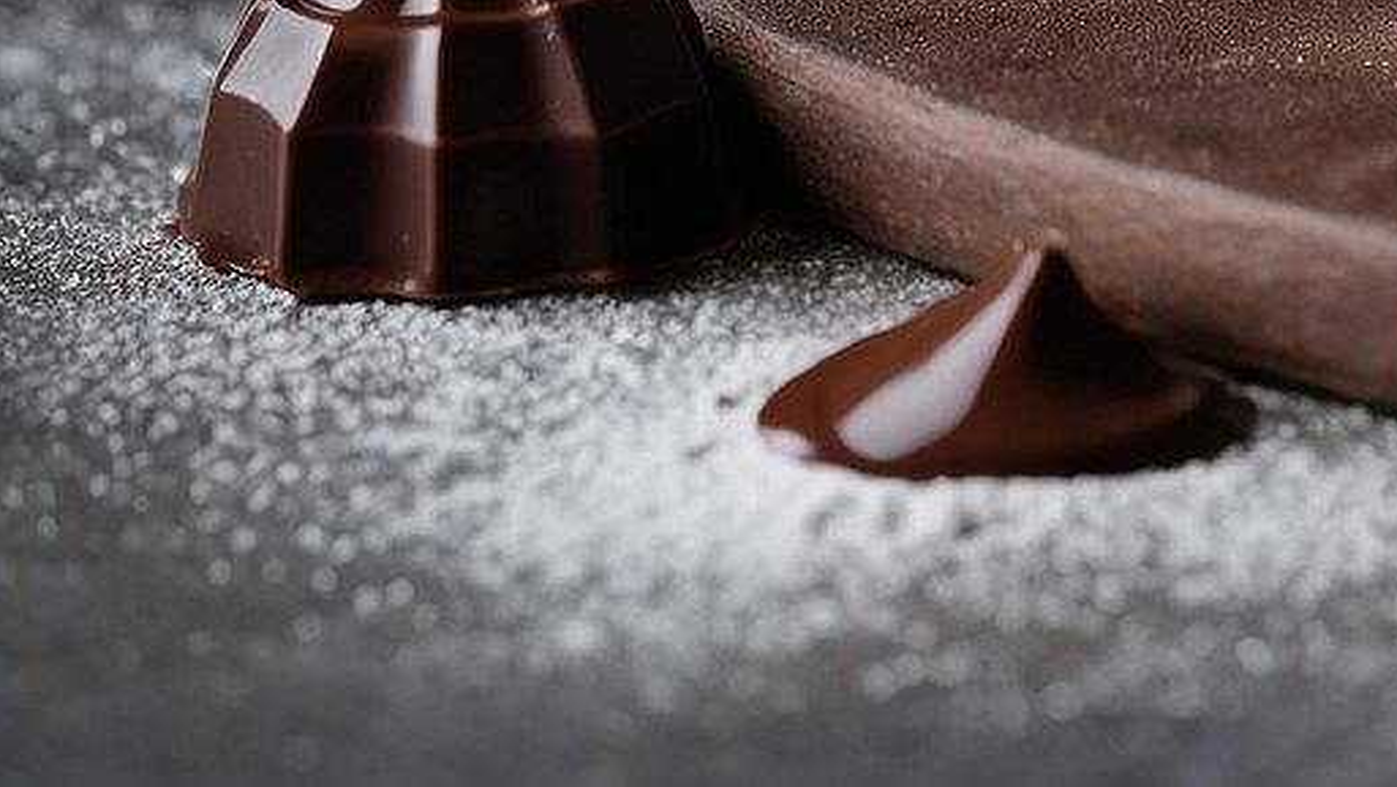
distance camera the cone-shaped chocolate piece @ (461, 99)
49 centimeters.
